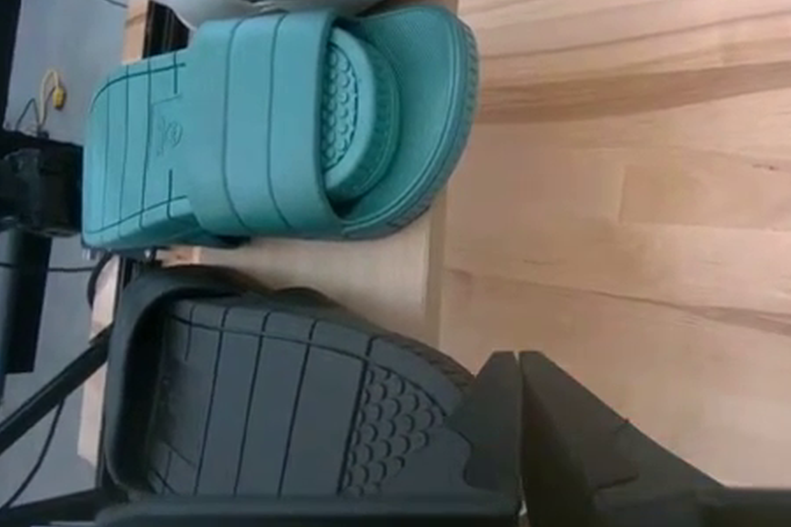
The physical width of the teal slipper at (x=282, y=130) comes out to 3.8 inches.
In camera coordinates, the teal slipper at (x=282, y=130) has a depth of 9.7 inches.
